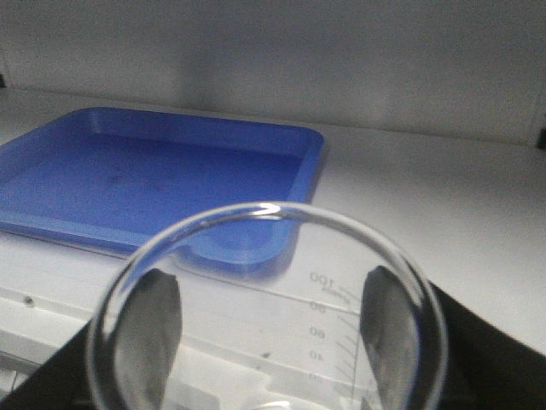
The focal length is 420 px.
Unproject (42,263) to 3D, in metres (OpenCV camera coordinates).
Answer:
(-0.178, 0.055, 0.329)

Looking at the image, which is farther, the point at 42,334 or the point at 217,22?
the point at 217,22

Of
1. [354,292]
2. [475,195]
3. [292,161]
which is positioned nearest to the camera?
[354,292]

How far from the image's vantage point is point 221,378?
0.232 m

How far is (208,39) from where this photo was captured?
60.9 cm

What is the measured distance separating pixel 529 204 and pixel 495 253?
0.345 feet

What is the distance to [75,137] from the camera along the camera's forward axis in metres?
0.526

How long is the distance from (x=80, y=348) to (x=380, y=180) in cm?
41.0

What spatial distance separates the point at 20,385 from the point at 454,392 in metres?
0.071

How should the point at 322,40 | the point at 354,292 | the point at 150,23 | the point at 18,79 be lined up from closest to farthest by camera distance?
the point at 354,292 < the point at 322,40 < the point at 150,23 < the point at 18,79

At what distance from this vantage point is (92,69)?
2.255 ft

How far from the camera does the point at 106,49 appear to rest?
0.664 metres

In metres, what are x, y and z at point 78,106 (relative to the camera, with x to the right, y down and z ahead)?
(-0.303, -0.134, 0.663)

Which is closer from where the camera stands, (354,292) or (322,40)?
(354,292)

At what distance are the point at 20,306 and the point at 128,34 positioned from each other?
47.1cm

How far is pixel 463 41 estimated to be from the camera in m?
0.520

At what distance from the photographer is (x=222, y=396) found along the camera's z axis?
8.88 inches

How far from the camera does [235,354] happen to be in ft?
0.809

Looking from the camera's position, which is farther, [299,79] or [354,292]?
[299,79]

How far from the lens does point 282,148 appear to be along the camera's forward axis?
0.505 meters

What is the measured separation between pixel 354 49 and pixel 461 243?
0.307 m

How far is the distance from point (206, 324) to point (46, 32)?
2.025ft

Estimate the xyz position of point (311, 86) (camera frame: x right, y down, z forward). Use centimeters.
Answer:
(5.3, -14.9, 59.7)
